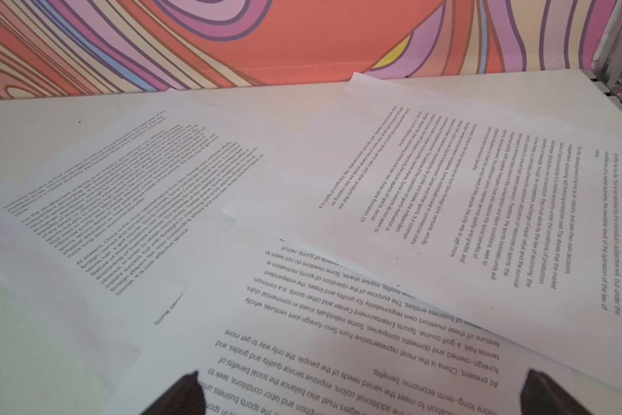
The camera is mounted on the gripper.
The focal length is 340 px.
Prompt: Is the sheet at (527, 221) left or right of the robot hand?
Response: right

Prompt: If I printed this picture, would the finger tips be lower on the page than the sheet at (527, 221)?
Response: yes

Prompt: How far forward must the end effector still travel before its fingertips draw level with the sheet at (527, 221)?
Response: roughly 13.5cm

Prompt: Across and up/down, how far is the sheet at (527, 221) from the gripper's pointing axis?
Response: 11.5cm to the right, 2.8cm down

